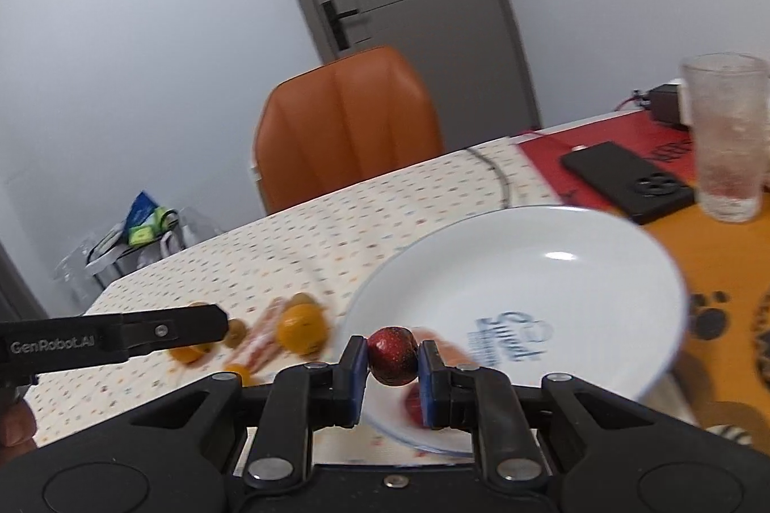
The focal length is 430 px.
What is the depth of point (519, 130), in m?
1.939
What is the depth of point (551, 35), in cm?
135.5
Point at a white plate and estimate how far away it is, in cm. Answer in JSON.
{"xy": [540, 291], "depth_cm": 27.6}
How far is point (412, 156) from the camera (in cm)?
99.1
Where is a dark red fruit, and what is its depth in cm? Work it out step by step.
Pixel: (391, 347)
Edges: (390, 326), (395, 385)
Apparent size = √((395 − 390)² + (385 − 326)²) = 59 px
True size ≈ 1.9 cm
Distance from the camera = focal length × true size / apparent size = 430 × 1.9 / 59 = 13.8 cm
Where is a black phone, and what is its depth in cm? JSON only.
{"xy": [640, 188], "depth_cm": 33.3}
